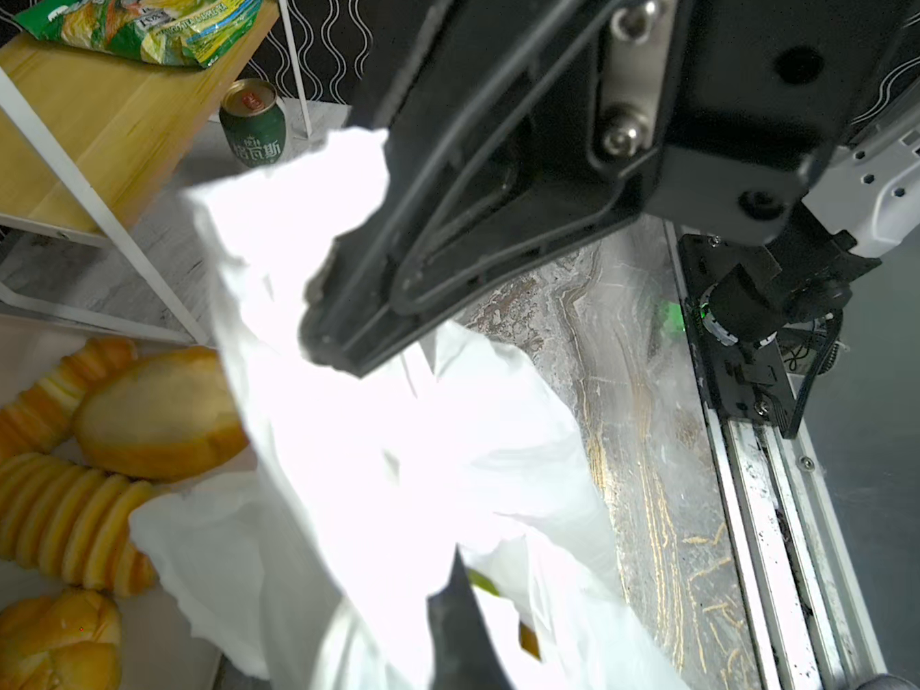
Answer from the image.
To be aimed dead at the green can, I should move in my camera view up.
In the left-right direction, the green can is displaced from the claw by 156 millimeters to the left.
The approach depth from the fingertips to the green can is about 399 millimeters.
